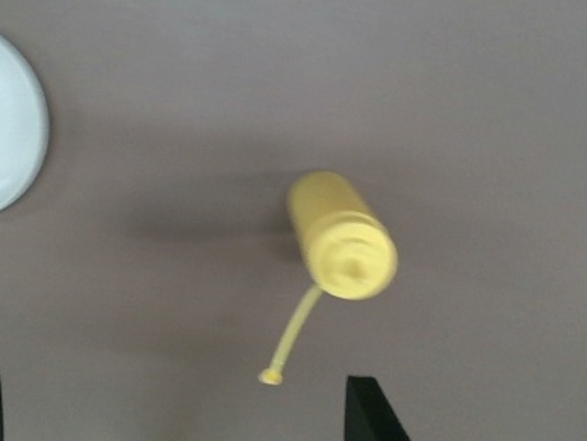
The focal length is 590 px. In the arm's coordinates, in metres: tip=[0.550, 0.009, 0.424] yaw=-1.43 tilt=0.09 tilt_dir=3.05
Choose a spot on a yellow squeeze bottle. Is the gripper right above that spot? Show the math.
Yellow squeeze bottle: at (350, 253)
Going straight down, the gripper lands at: (210, 148)
Gap right in the picture ≈ 0.105 m
Gap up in the picture ≈ -0.051 m
Picture right, in the arm's axes = (cos(yaw), sin(yaw)) = (cos(-1.43), sin(-1.43)) = (0.140, -0.990)
Picture up, in the arm's axes = (-sin(yaw), cos(yaw)) = (0.990, 0.140)
Move = gap right · picture right + gap up · picture up = 0.105 · (0.140, -0.990) + (-0.051) · (0.990, 0.140) = (-0.036, -0.111) m
Goal = tip + move = (0.550, 0.009) + (-0.036, -0.111) = (0.514, -0.102) m
Distance to move = √((-0.036)² + (-0.111)²) = 0.117 m
Lined up (within 0.02 m)? 0.117 ≥ 0.02, so no
